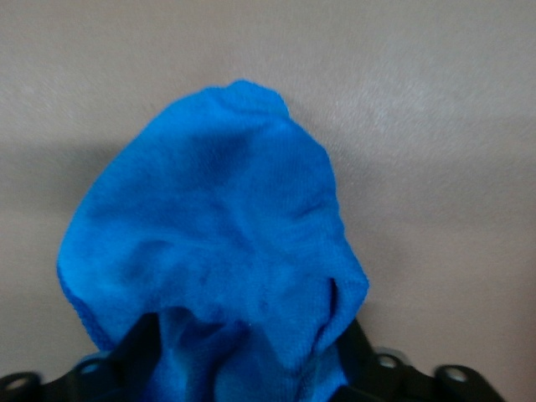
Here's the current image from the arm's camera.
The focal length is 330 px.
Q: lateral offset of the fabric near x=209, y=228 from the end effector's fingertips.
Answer: left by 13 mm
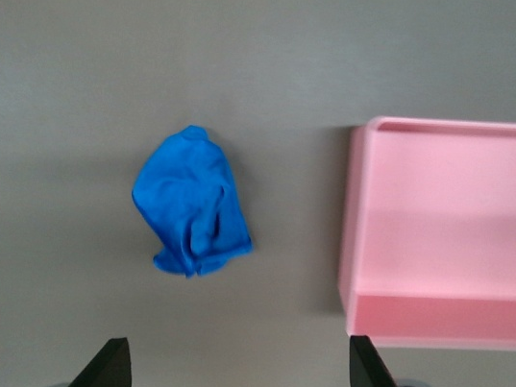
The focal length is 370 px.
Q: lateral offset of the pink bin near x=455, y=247 from the end effector's fingertips.
A) right by 263 mm
B) left by 263 mm
Answer: A
